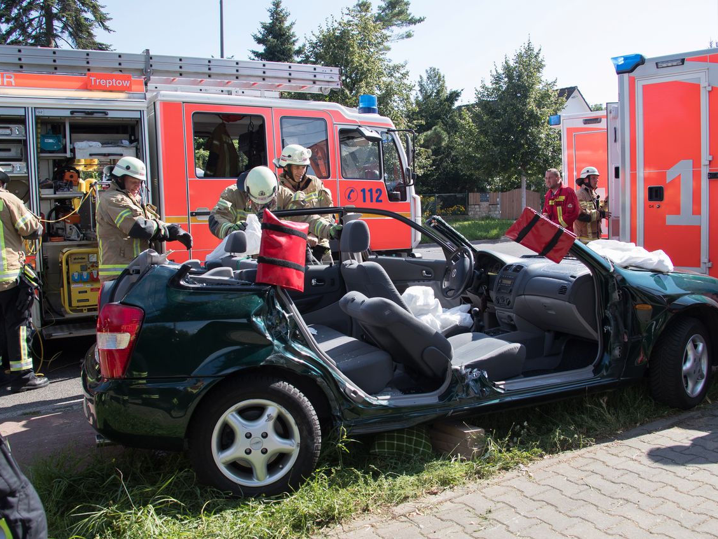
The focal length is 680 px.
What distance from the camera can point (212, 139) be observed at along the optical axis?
325 inches

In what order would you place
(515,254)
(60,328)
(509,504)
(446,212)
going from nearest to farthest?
(509,504) < (60,328) < (515,254) < (446,212)

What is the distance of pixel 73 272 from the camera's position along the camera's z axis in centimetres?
706

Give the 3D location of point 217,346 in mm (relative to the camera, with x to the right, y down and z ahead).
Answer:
(-680, 371, 3292)

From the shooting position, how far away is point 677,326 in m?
4.52

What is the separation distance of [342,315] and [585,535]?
2.24 meters

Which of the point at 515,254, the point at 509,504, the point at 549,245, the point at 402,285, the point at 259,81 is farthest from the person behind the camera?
the point at 515,254

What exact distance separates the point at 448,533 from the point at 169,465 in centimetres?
160

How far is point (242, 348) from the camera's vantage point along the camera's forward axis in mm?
3319

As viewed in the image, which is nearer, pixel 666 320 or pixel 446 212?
pixel 666 320

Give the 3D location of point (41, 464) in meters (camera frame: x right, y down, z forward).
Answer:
(-1.68, 1.03, 3.64)

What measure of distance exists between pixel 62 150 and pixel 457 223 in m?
23.0

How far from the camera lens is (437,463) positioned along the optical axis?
3.68 m

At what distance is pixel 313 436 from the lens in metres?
3.37

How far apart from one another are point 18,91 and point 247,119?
2.39 meters

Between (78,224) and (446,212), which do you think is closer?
(78,224)

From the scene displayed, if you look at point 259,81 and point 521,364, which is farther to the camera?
point 259,81

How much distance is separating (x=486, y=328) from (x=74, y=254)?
4414 mm

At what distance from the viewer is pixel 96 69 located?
7941mm

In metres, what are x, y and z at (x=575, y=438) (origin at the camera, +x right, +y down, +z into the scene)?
(1.31, 1.01, 4.07)

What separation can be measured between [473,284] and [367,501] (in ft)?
7.40

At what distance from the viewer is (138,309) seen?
3263 millimetres

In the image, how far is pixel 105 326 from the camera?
10.8 ft
